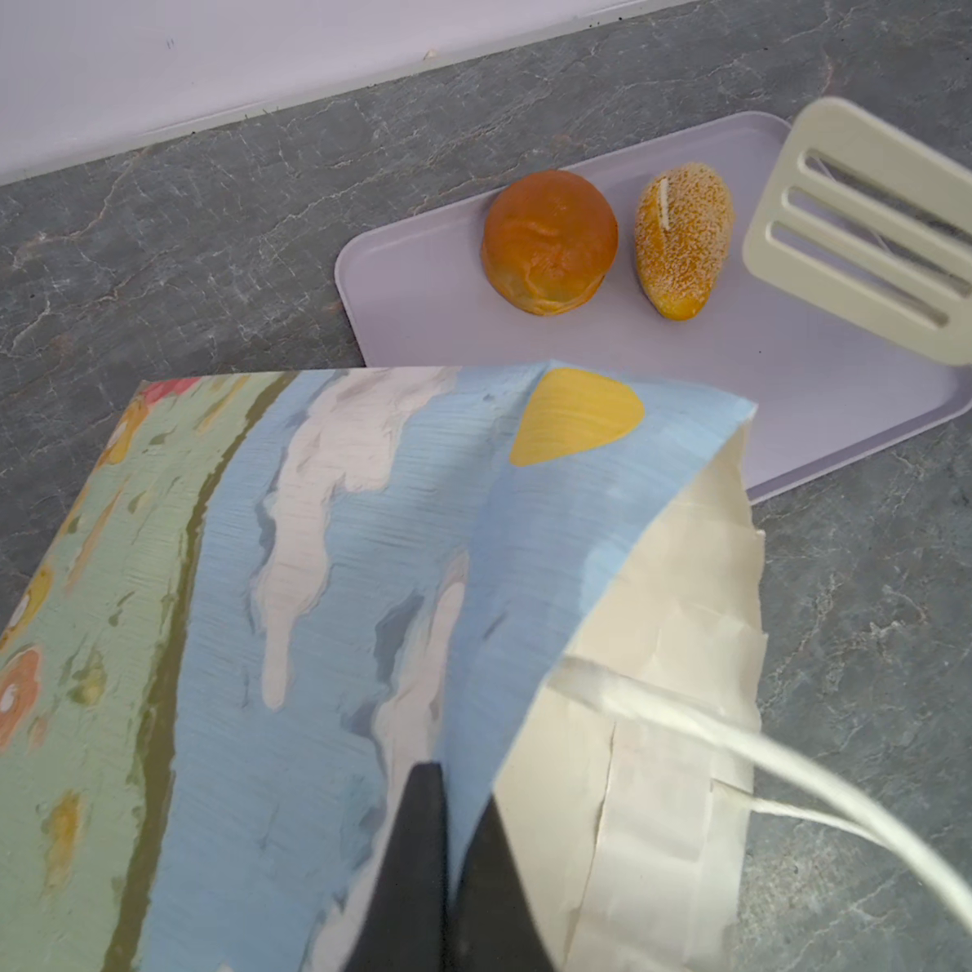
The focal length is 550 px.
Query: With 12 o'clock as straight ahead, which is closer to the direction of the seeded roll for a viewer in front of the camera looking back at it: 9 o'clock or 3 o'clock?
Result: 9 o'clock.
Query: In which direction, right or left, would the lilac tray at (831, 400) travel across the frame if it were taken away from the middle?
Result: Right.
